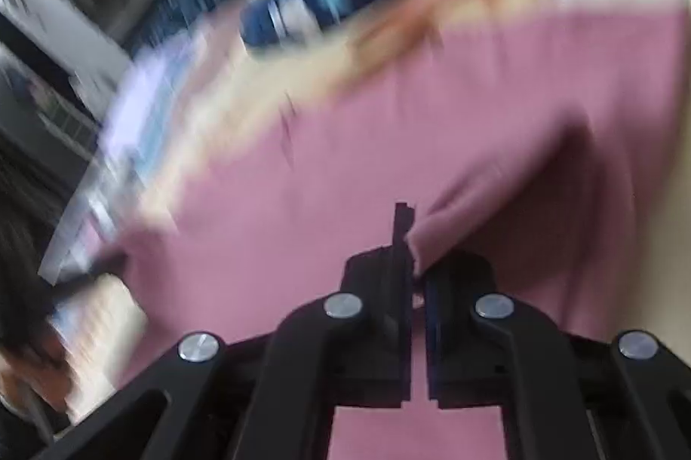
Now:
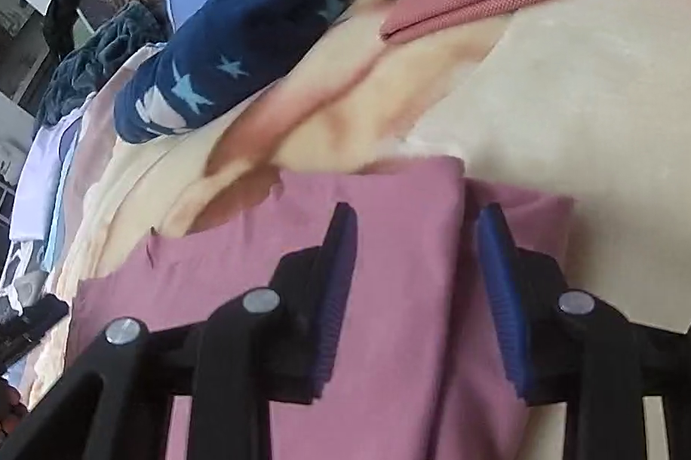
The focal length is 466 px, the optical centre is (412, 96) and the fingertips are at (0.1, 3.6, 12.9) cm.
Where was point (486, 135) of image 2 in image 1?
out of view
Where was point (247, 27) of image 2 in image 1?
out of view
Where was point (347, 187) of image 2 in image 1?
[506, 38]
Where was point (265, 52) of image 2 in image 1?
out of view
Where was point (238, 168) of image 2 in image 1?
[391, 44]
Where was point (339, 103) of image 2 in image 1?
out of view
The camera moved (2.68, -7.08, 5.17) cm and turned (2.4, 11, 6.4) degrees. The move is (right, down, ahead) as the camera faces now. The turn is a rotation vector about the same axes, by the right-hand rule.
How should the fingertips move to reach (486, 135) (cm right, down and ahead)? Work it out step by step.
Match in image 1: out of view, so can't triangulate
Estimated depth ~ 18.1 cm
Right of the camera = (x - centre x) * depth / focal length = (486 - 412) * 18.1 / 466 = 2.9 cm
Down from the camera = (y - centre y) * depth / focal length = (135 - 96) * 18.1 / 466 = 1.5 cm
Offset = (right, down, depth) - fingertips = (2.9, 1.5, 18.1) - (0.1, 3.6, 12.9) = (2.8, -2.1, 5.2) cm
Between the fingers? no
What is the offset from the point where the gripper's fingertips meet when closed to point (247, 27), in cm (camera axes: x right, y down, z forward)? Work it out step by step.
Match in image 1: out of view, so can't triangulate
Estimated depth ~ 34.3 cm
Right of the camera ~ -12.9 cm
Down from the camera ~ -5.3 cm
Offset = (right, down, depth) - fingertips = (-12.9, -5.3, 34.3) - (0.1, 3.6, 12.9) = (-13.0, -8.9, 21.4) cm
Between the fingers? no
